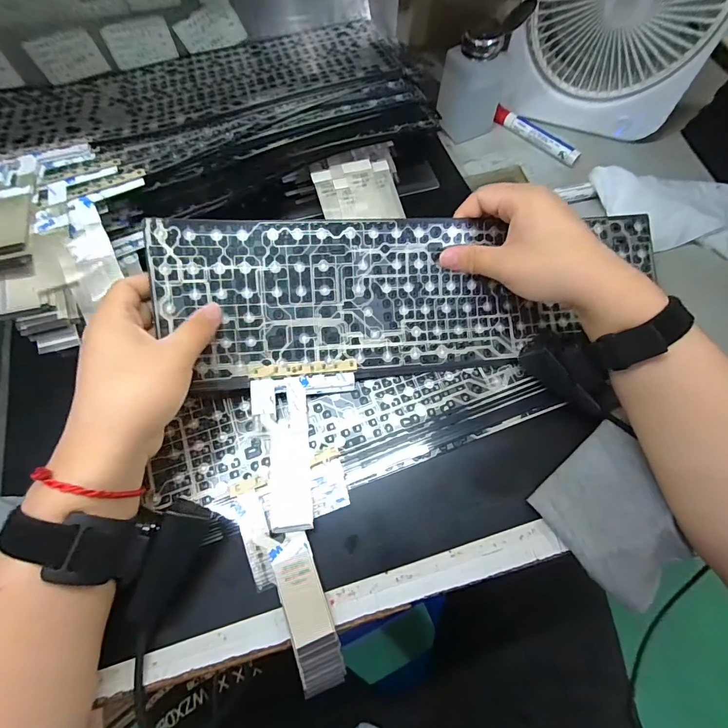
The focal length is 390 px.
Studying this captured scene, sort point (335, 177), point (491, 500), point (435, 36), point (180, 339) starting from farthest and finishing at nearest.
point (435, 36), point (335, 177), point (491, 500), point (180, 339)

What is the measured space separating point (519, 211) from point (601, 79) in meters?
0.285

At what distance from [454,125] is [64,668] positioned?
582 millimetres

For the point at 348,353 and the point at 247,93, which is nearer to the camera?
the point at 348,353

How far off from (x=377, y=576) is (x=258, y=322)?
210mm

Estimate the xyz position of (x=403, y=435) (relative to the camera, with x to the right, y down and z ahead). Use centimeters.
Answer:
(3.2, 5.8, 31.3)

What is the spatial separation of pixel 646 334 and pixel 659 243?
230 millimetres

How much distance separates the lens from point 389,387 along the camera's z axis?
331 mm

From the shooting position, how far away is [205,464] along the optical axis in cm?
30.3

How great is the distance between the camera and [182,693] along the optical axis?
17.81 inches

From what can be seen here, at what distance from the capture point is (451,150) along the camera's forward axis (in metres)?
0.470

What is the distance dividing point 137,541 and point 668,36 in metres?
0.635

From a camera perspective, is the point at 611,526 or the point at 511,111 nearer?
the point at 611,526

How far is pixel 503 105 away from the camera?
471mm

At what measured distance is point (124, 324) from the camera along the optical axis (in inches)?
10.18

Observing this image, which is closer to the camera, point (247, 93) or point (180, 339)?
point (180, 339)

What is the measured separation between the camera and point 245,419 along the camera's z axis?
31.8cm

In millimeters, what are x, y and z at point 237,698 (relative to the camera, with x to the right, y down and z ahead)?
(-145, 382, 444)

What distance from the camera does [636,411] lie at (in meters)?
0.290

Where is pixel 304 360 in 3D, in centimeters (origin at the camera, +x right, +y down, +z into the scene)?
(-4.8, -0.3, 31.6)

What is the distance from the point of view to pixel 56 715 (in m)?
0.220

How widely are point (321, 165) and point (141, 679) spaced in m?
0.431

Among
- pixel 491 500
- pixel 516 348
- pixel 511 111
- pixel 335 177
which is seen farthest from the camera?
pixel 511 111
